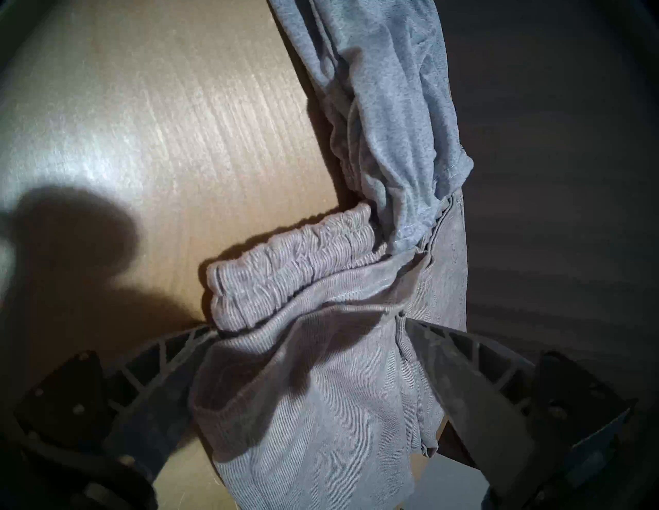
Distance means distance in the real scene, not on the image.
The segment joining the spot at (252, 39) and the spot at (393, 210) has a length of 11.6 cm.
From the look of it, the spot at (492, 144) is 73.4 cm from the camera.
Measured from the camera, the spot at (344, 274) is 13.6 cm away.
